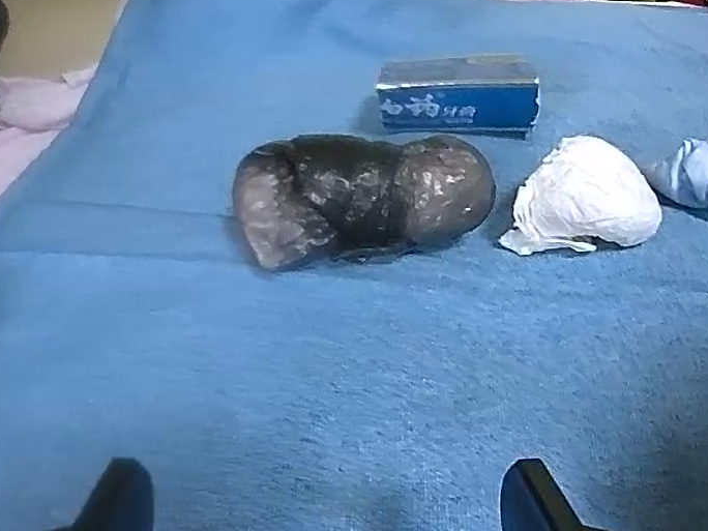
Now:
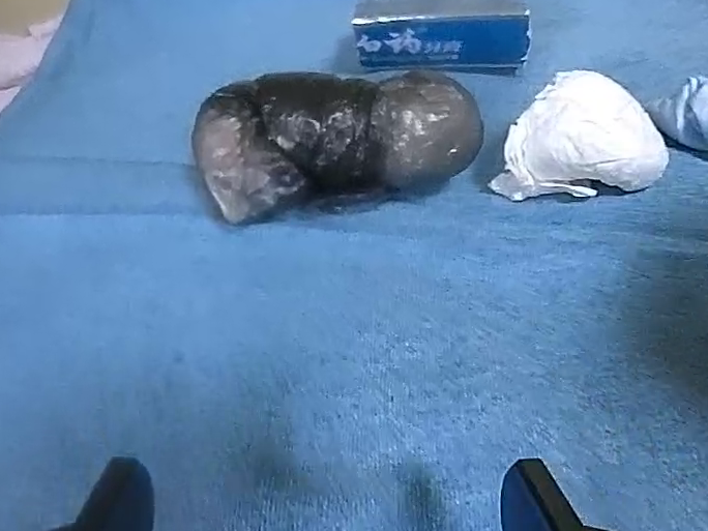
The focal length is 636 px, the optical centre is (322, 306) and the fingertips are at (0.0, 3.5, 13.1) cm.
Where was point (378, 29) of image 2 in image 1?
[400, 94]
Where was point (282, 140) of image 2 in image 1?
[315, 196]
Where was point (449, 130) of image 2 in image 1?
[465, 191]
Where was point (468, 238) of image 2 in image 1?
[481, 289]
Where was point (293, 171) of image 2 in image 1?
[324, 225]
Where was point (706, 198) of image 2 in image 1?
[697, 252]
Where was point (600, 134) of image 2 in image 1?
[599, 194]
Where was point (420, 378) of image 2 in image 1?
[437, 411]
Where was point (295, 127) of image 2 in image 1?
[327, 185]
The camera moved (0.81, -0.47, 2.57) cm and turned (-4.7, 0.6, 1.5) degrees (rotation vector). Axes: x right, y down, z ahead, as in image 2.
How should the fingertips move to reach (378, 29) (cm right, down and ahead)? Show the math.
Match in image 1: (400, 94)
Lens distortion: large, but it mostly cancels out here
Without the rotation = (400, 94) rotated by (4.7, -0.6, -1.5) degrees = (389, 33)
Shift in x = 389 - 378 = 11 px
Pixels from centre = 389 - 322 = 67 px
Depth = (focal length * move right - pixels from centre * move ahead) / shift = (636 * 0.81 - 67 * 2.57) / 11 = (515.16 - 172.19) / 11 = 342.97 / 11 = 31.2 cm
Right of the camera ≈ 2.9 cm
Down from the camera ≈ -14.6 cm
From the fingertips = (right, down, depth) - fingertips = (2.9, -14.6, 31.2) - (0.0, 3.5, 13.1) = (2.9, -18.1, 18.1) cm
Between the fingers? no
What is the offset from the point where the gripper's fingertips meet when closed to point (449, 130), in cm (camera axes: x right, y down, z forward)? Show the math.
Match in image 1: (465, 191)
Lens distortion: small
Without the rotation = (465, 191) rotated by (4.7, -0.6, -1.5) degrees = (457, 133)
Shift in x = 457 - 449 = 8 px, too small to triangulate
Depth ≈ 23.7 cm
Right of the camera ≈ 4.9 cm
Down from the camera ≈ -6.8 cm
From the fingertips = (right, down, depth) - fingertips = (4.9, -6.8, 23.7) - (0.0, 3.5, 13.1) = (4.9, -10.3, 10.6) cm
Between the fingers? no
